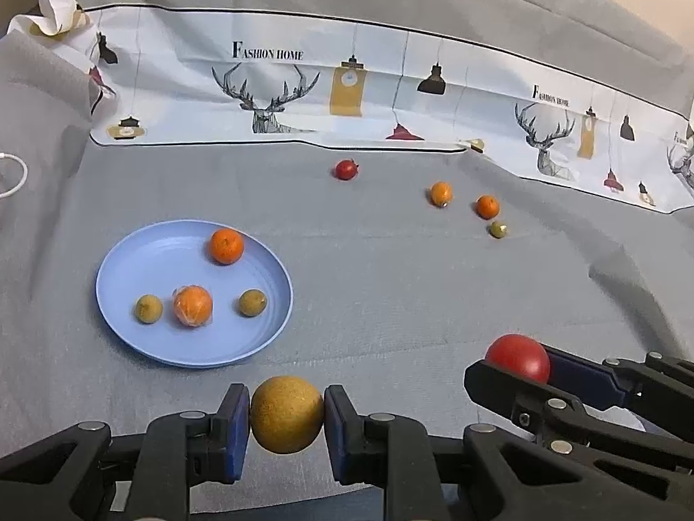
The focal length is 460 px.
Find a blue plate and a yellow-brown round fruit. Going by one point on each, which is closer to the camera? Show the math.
Blue plate: pixel (128, 272), depth ~ 46.1 cm
Yellow-brown round fruit: pixel (286, 415), depth ~ 12.6 cm
Comparison: 12.6 < 46.1
Closer: yellow-brown round fruit
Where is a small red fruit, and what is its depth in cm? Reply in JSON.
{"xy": [346, 169], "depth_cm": 67.2}
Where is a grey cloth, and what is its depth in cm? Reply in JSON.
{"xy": [395, 291], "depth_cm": 53.8}
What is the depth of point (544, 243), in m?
0.671
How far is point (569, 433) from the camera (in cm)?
11.6
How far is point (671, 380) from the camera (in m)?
0.144
